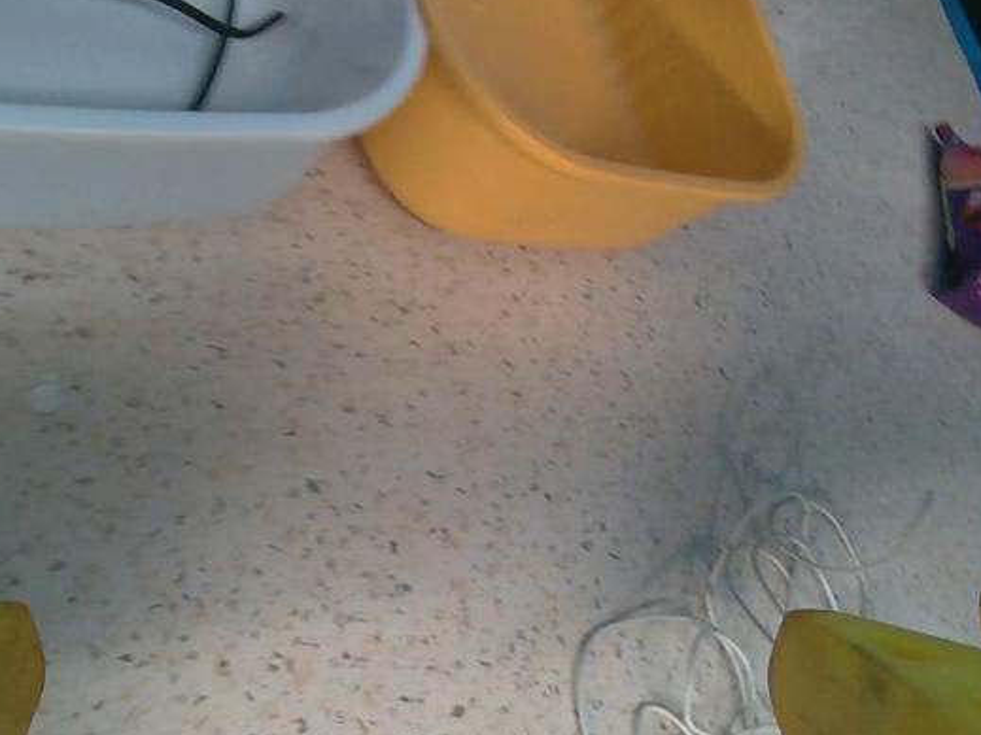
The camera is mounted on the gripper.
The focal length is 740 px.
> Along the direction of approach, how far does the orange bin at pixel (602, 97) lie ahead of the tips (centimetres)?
about 27.2 cm
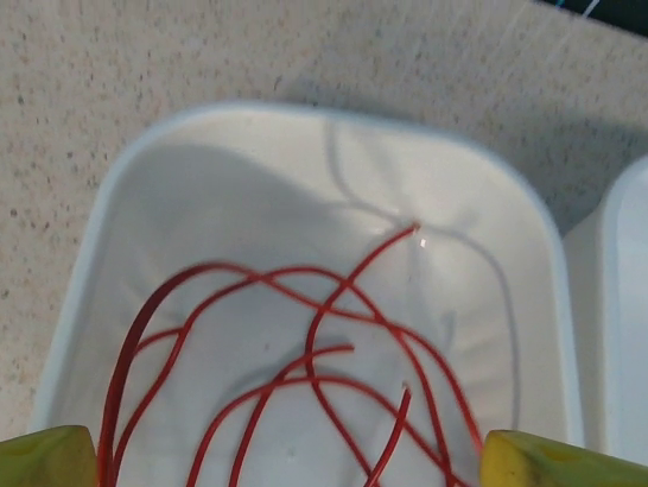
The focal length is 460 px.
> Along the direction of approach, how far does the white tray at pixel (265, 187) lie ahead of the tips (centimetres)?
about 13.7 cm
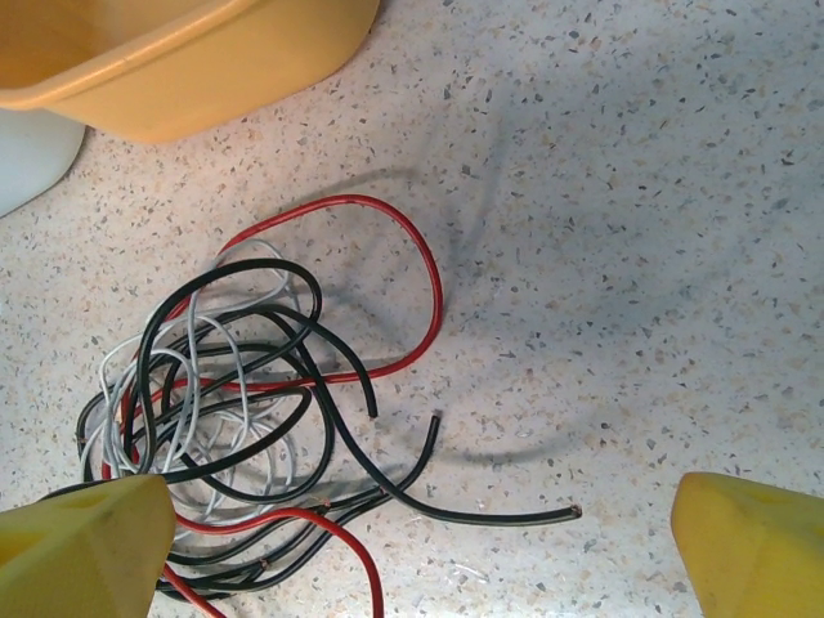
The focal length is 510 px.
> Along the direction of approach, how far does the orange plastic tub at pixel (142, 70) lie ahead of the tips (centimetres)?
about 10.8 cm
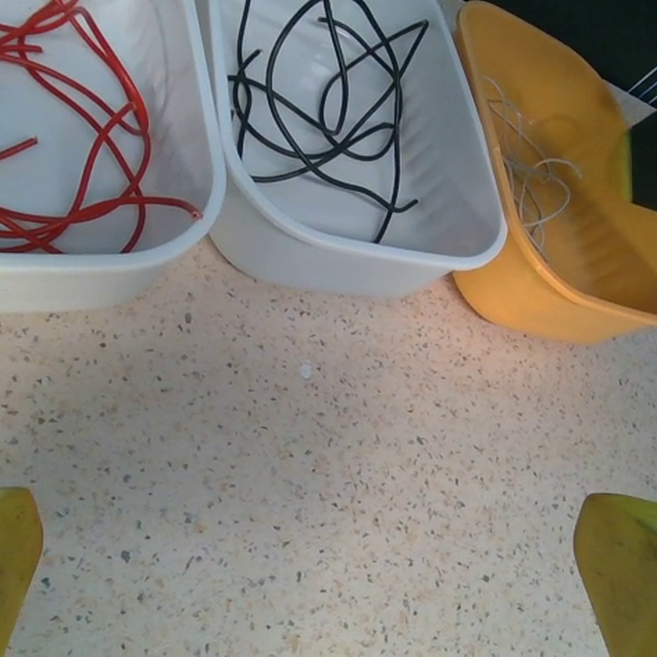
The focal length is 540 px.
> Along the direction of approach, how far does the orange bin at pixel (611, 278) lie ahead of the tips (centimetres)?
about 30.0 cm
